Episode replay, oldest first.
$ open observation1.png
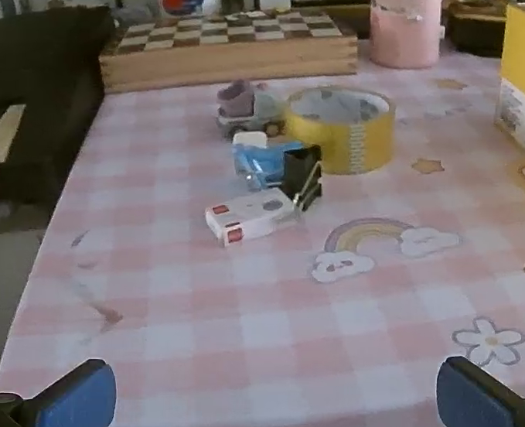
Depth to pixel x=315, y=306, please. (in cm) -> Approx. 32.6 centimeters.
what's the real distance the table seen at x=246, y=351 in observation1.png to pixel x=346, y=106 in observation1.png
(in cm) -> Approx. 27.0 centimeters.
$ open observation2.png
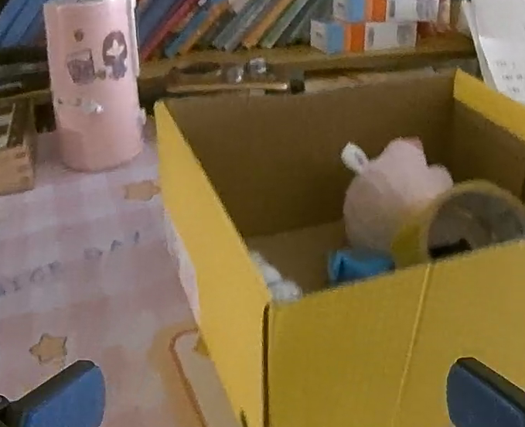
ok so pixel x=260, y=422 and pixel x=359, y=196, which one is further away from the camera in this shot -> Pixel x=359, y=196.
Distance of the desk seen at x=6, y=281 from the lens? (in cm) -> Approx. 39.4 centimeters.
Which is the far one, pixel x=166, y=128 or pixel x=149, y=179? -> Pixel x=149, y=179.
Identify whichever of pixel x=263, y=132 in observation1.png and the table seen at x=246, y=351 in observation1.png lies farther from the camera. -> Pixel x=263, y=132 in observation1.png.
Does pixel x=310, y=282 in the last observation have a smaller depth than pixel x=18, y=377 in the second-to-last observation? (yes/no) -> No.
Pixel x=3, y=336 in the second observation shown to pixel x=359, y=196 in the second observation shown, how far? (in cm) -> Approx. 25.4 centimeters.
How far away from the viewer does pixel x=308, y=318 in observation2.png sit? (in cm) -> Approx. 19.9 centimeters.
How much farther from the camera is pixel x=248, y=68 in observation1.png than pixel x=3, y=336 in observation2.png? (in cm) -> 28.1 centimeters.
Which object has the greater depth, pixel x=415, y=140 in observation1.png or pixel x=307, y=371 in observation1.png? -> Pixel x=415, y=140 in observation1.png.
